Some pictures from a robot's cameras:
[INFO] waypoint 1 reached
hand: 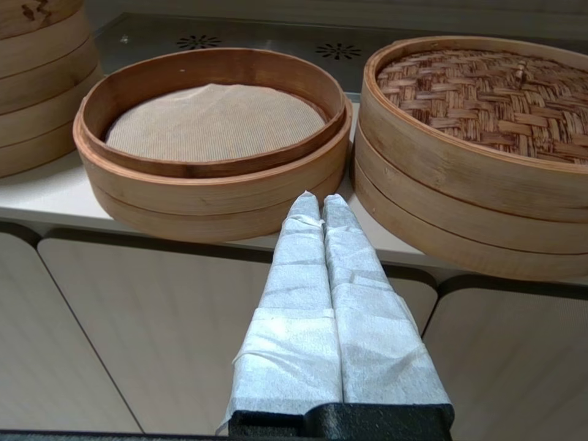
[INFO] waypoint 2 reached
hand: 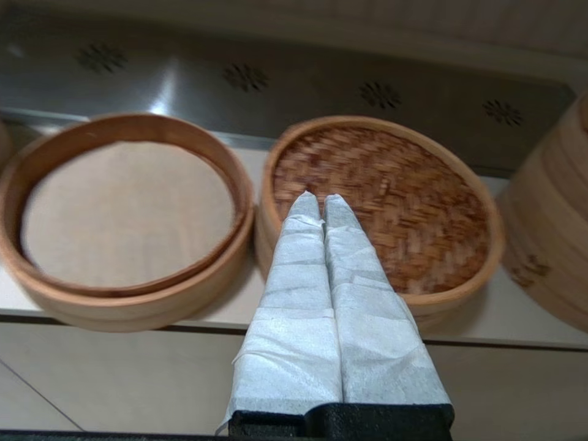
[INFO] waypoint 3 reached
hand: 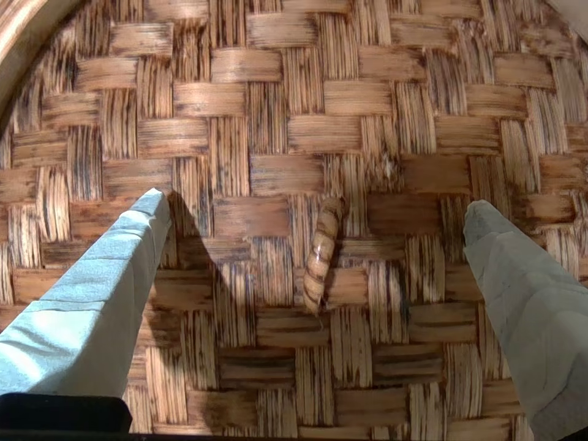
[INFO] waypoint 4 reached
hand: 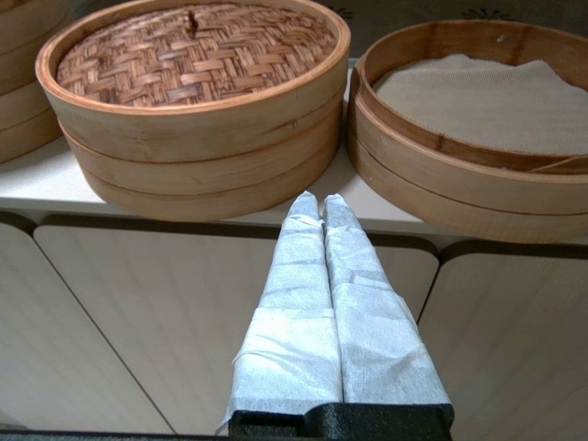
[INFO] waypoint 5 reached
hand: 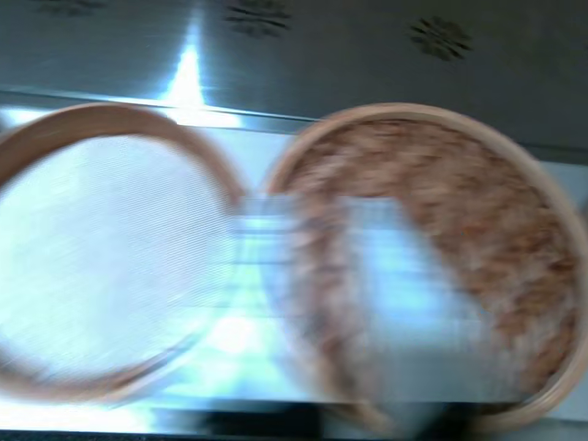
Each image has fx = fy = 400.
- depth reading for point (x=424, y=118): 35 cm
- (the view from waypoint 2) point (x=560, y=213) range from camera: 44 cm
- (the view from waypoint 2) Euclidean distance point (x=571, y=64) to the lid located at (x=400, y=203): 73 cm
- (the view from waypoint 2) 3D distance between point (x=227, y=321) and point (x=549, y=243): 38 cm
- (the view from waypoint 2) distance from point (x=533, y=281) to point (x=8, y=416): 92 cm
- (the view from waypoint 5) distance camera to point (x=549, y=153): 47 cm
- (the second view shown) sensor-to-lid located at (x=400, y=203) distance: 44 cm
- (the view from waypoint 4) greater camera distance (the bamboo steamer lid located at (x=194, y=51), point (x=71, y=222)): point (x=71, y=222)
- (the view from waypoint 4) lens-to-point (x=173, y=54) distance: 34 cm
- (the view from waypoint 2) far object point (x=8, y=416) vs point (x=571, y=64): point (x=571, y=64)
